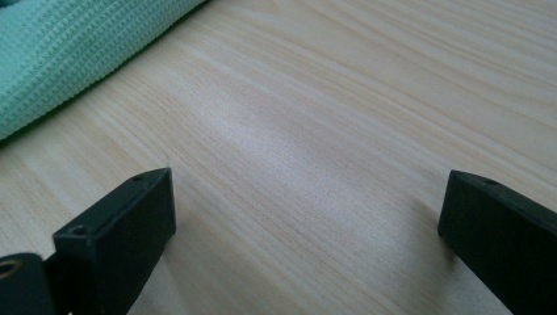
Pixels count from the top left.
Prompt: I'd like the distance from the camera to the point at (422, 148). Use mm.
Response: 112

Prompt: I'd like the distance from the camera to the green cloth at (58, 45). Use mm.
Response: 112

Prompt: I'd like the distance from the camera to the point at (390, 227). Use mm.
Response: 98

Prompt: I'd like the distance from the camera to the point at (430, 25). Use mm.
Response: 145

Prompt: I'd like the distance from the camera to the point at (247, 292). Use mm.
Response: 90

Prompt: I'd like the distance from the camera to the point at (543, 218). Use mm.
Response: 59

